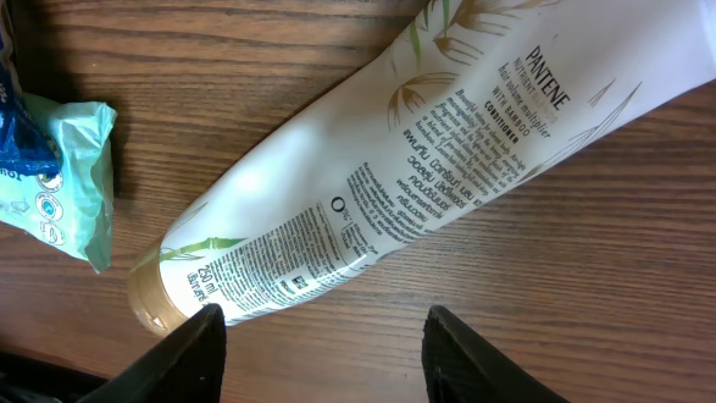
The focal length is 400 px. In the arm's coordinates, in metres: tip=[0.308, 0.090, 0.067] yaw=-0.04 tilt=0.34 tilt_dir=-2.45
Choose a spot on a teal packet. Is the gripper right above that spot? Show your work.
Teal packet: at (55, 206)
Spot straight below the gripper: (344, 251)
Offset right in the picture ≈ -0.137 m
Offset up in the picture ≈ -0.030 m (as if seen from straight overhead; perspective puts the point's pixel above the landing spot)
Picture right, in the arm's axes = (cos(yaw), sin(yaw)) = (cos(-0.04), sin(-0.04)) = (0.999, -0.040)
Picture up, in the arm's axes = (-sin(yaw), cos(yaw)) = (0.040, 0.999)
Move = offset right * picture right + offset up * picture up = -0.137 * (0.999, -0.040) + (-0.030) * (0.040, 0.999) = (-0.138, -0.024) m
Target = tip + move = (0.308, 0.090) + (-0.138, -0.024) = (0.170, 0.066) m
Length of the move = sqrt((-0.138)^2 + (-0.024)^2) = 0.140 m
Lined up (within 0.02 m)? 0.140 >= 0.02, so no
